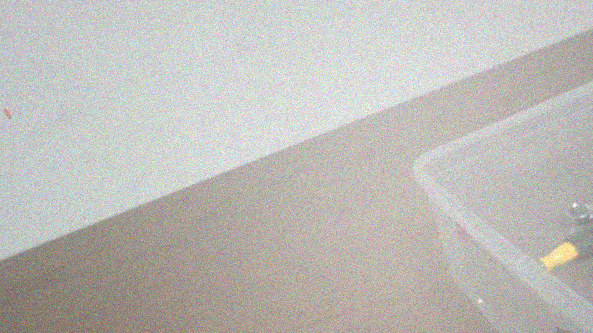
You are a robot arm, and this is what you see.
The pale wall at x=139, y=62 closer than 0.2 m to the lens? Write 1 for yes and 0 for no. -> 0
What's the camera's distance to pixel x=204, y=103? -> 0.590 m.
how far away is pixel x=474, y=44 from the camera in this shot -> 0.638 m.
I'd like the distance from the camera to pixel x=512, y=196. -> 0.329 m.
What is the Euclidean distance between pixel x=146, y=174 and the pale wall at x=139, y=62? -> 0.143 m.
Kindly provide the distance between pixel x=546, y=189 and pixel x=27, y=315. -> 0.501 m.
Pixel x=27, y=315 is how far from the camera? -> 0.475 m.
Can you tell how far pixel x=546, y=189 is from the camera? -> 0.337 m.
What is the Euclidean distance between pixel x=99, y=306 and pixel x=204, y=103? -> 0.268 m.
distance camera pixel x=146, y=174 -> 0.608 m.
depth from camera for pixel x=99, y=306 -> 0.450 m.
